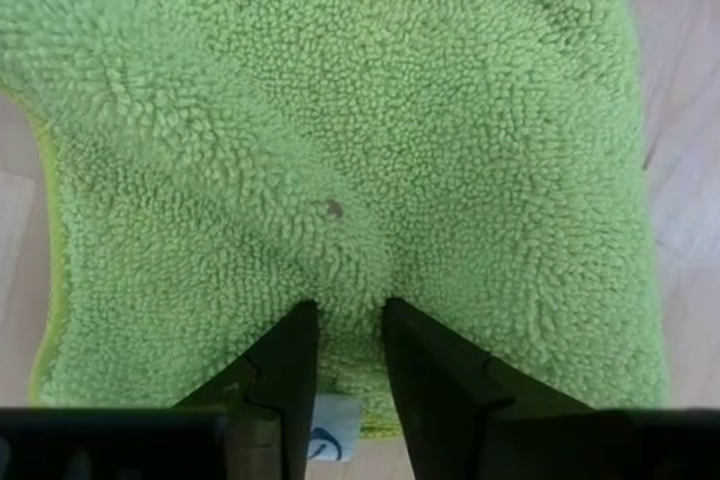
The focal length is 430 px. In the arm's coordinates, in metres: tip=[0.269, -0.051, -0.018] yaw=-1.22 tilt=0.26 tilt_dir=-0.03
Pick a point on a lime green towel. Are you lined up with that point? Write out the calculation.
Lime green towel: at (344, 272)
Going straight down, the gripper lands at: (345, 320)
Offset right in the picture ≈ -0.001 m
Offset up in the picture ≈ 0.013 m
Picture right, in the arm's axes = (cos(yaw), sin(yaw)) = (cos(-1.22), sin(-1.22)) = (0.344, -0.939)
Picture up, in the arm's axes = (-sin(yaw), cos(yaw)) = (0.939, 0.344)
Move = offset right × picture right + offset up × picture up = -0.001 × (0.344, -0.939) + 0.013 × (0.939, 0.344) = (0.012, 0.005) m
Goal = tip + move = (0.269, -0.051) + (0.012, 0.005) = (0.281, -0.046) m
Length of the move = √(0.012² + 0.005²) = 0.013 m
Lined up (within 0.02 m)? 0.013 < 0.02, so yes
